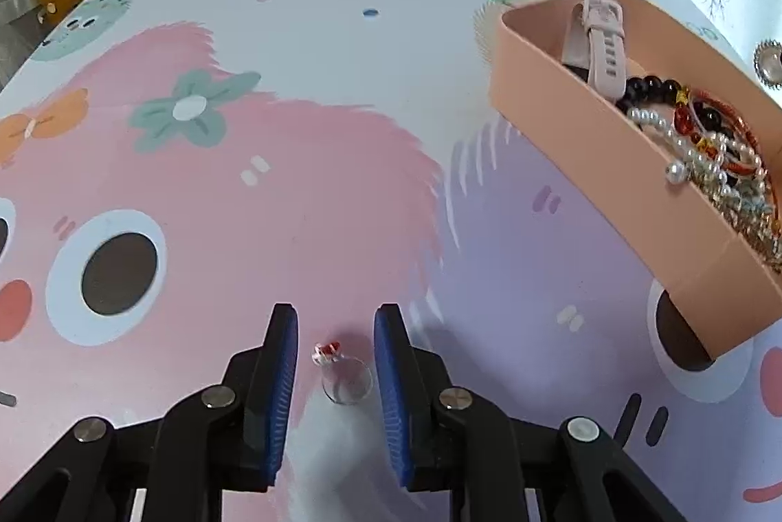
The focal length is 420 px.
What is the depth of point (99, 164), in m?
0.212
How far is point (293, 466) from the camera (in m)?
0.119
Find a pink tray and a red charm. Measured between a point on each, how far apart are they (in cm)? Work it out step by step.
Pink tray: at (593, 130), depth: about 14.2 cm
Red charm: at (345, 373), depth: about 13.6 cm
Difference across the image: about 13.1 cm
Depth difference = 14.2 - 13.6 = 0.6 cm
Straight-line distance = sqrt(difference across the image^2 + depth difference^2) = sqrt(13.1^2 + 0.6^2) = 13.1 cm
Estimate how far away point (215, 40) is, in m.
0.268
